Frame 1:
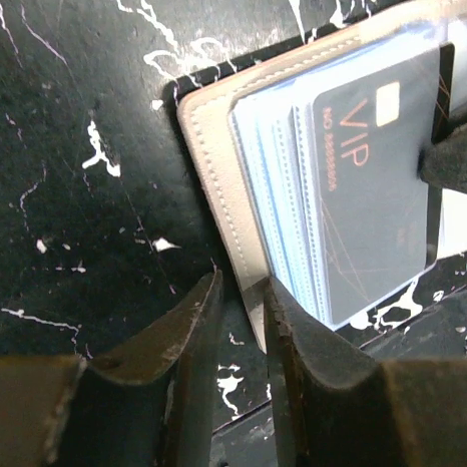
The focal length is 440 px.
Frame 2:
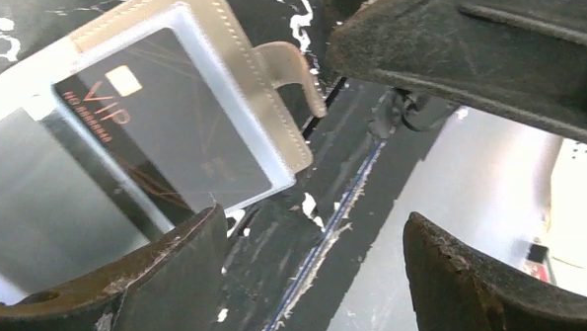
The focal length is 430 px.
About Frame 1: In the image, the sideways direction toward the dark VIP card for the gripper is right.
